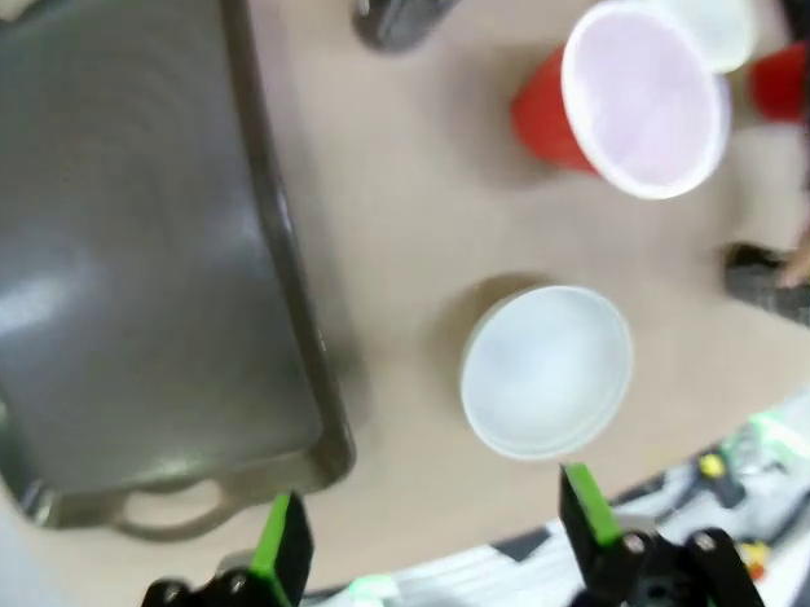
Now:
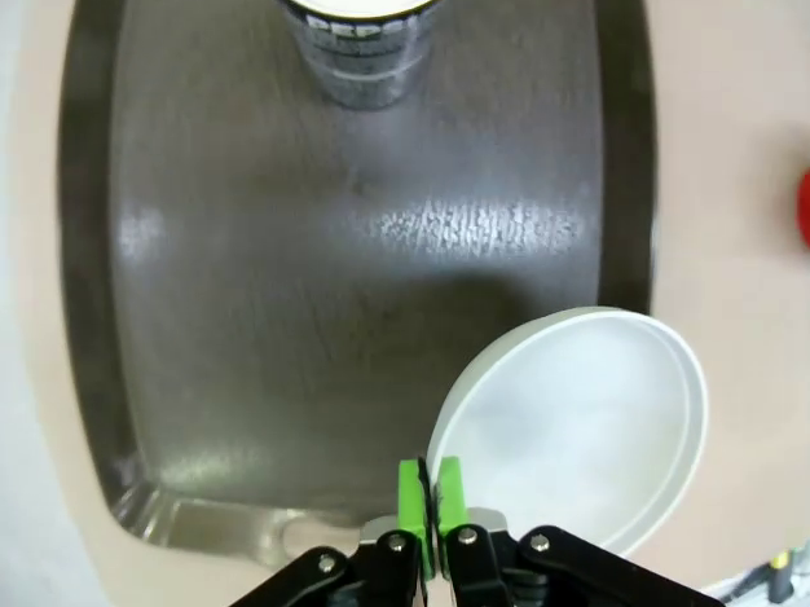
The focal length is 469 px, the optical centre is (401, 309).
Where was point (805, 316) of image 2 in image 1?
[598, 203]
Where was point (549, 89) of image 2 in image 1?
[167, 97]
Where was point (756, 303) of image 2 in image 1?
[500, 207]
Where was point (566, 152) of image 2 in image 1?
[194, 143]
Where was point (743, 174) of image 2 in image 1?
[434, 80]
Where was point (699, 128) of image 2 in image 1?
[355, 57]
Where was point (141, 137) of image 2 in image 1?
out of view
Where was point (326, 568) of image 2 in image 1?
on the gripper
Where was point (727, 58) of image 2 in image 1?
out of view
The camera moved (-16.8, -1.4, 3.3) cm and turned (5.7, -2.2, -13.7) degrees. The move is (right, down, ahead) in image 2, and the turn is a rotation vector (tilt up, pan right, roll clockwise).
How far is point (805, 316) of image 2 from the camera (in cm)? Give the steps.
Same point in image 1: (598, 203)
Lens distortion: too large to triangulate
Depth ≈ 28.7 cm
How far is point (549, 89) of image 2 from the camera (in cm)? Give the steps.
Same point in image 1: (167, 97)
Lens distortion: too large to triangulate
Depth ≈ 20.8 cm
